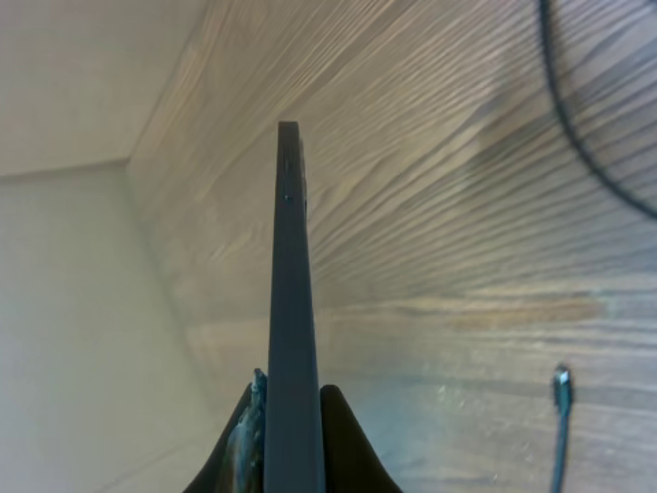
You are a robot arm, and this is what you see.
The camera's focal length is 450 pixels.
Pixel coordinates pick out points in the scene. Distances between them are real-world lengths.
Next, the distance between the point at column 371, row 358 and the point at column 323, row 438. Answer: Around 40.0 centimeters.
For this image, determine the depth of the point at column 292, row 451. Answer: Estimated at 6.5 centimeters.
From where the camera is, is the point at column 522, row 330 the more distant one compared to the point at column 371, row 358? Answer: No.
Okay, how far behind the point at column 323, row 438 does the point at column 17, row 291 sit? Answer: 72.1 centimeters farther.
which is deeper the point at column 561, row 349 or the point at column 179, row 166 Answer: The point at column 179, row 166 is farther.
